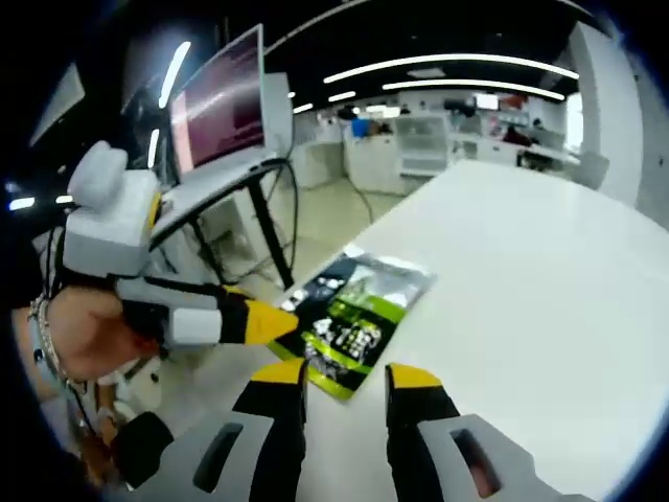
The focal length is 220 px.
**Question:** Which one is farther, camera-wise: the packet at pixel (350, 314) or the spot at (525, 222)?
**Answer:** spot at (525, 222)

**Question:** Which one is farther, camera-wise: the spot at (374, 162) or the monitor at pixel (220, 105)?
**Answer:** spot at (374, 162)

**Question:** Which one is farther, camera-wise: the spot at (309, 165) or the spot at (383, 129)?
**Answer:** spot at (309, 165)

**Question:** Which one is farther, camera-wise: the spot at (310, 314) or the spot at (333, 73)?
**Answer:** spot at (333, 73)

